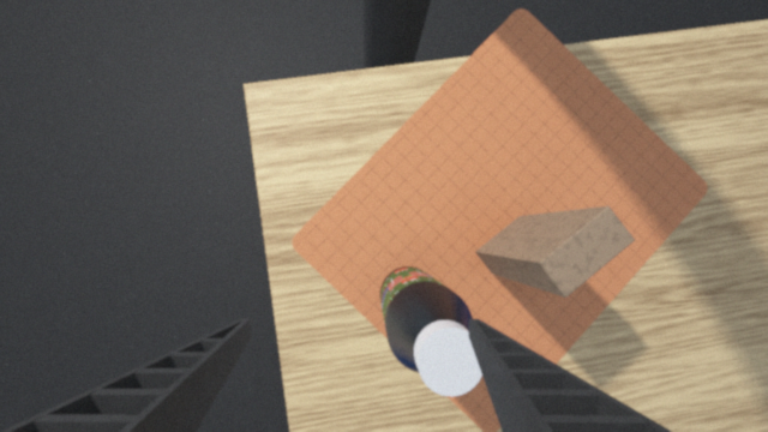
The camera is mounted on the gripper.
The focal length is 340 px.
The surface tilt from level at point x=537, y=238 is 90°.
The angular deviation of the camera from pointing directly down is 4°.
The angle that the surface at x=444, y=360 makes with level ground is 0°.
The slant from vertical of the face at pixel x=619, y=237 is 90°.
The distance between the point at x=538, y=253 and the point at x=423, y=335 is 102 mm.
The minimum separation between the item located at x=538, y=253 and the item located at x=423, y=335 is 49 mm.
